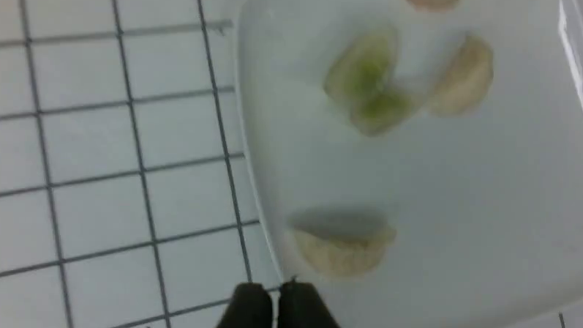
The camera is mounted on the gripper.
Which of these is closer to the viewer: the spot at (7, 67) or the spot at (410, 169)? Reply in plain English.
In the depth comparison of the spot at (7, 67) and the spot at (410, 169), the closer one is the spot at (7, 67).

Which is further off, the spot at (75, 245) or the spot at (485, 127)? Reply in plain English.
Of the spot at (75, 245) and the spot at (485, 127), the more remote from the camera is the spot at (485, 127).

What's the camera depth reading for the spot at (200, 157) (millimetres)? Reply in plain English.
Relative to the camera, the spot at (200, 157) sits at a depth of 362mm.

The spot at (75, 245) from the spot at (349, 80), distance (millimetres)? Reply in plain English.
Measured in 3D, the distance from the spot at (75, 245) to the spot at (349, 80) is 171mm.

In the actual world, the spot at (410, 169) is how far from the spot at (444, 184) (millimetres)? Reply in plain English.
Going straight from the spot at (410, 169) to the spot at (444, 184) covers 24mm.

